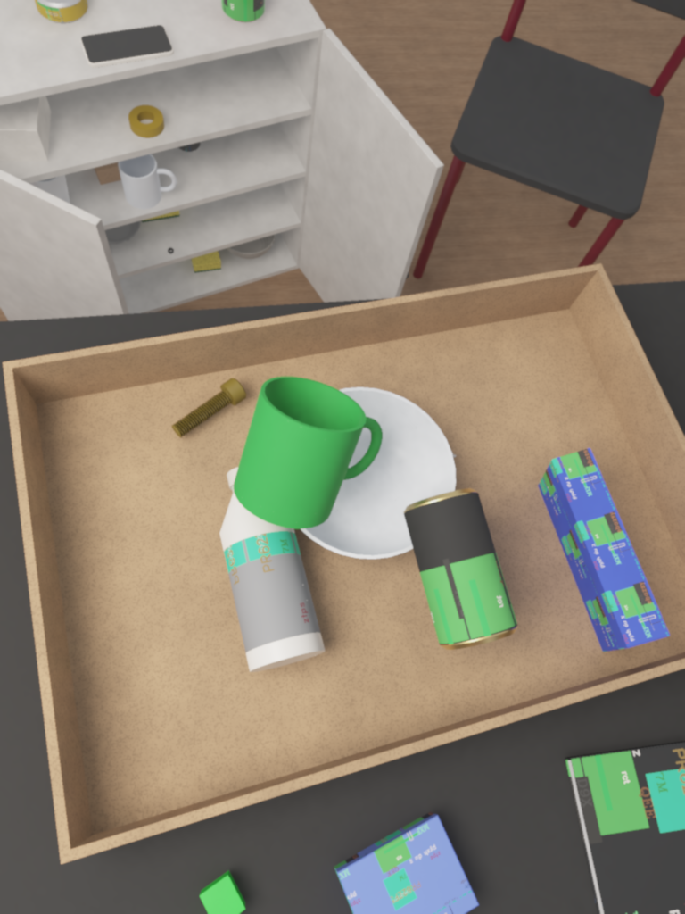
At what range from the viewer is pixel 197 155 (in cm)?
153.0

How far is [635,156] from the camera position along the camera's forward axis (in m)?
1.54

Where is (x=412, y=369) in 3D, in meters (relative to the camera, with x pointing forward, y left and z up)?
(0.732, -0.075, 0.094)

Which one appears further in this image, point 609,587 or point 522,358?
point 522,358

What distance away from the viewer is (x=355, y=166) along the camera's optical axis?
4.499 feet

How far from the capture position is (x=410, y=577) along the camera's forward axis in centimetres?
64.7

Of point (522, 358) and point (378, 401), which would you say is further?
point (522, 358)

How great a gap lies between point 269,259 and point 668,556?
1.44 m

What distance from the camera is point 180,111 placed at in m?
1.35

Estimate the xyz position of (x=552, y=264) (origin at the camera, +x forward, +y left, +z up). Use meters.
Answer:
(1.990, -0.613, 0.561)

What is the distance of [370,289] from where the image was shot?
5.165ft

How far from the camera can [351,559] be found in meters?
0.65

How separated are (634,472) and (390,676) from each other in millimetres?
337

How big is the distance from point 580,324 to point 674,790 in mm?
475

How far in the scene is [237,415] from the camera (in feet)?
2.25

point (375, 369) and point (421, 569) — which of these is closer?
point (421, 569)

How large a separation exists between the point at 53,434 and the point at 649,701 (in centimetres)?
61.7

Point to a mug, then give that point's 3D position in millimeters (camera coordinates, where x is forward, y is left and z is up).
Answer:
(300, 455), at (513, 32, 1)
